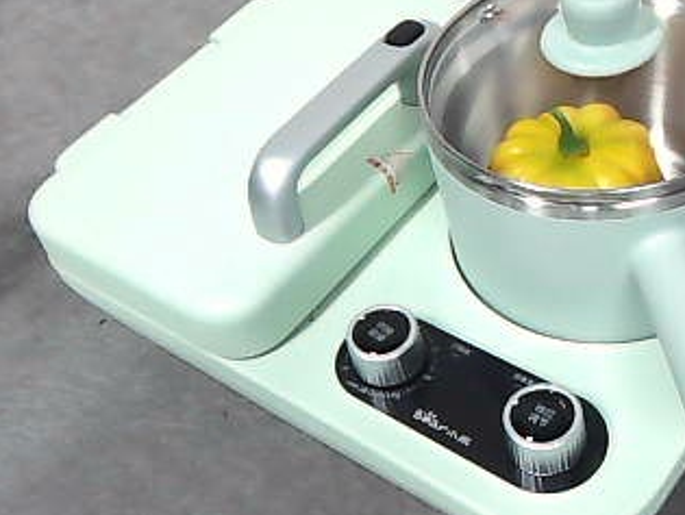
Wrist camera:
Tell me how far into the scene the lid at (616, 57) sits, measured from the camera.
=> 38.5 centimeters
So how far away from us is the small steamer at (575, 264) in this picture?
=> 38.7 centimeters
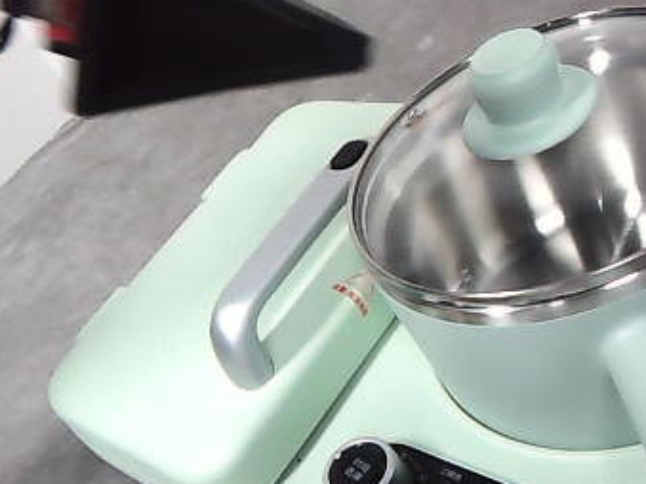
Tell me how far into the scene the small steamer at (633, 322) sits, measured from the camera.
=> 27.4 centimeters
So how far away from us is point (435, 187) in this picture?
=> 35.8 centimeters
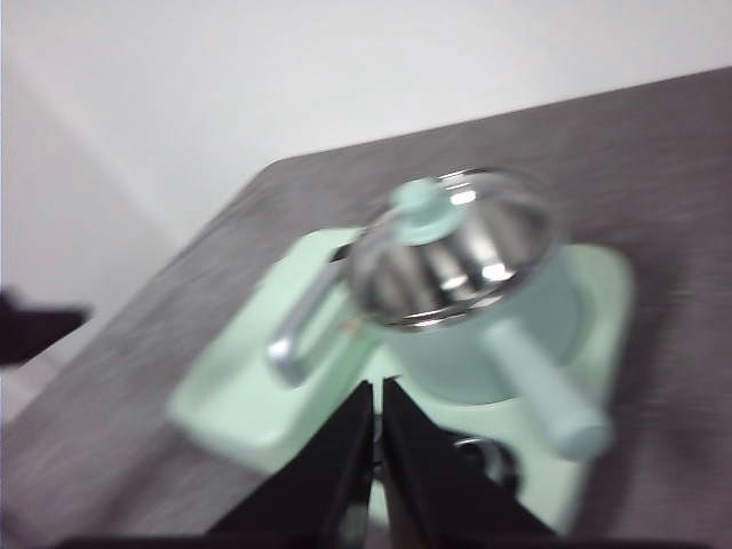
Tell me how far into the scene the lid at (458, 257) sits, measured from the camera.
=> 34.6 centimeters
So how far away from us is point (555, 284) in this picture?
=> 31.7 centimeters
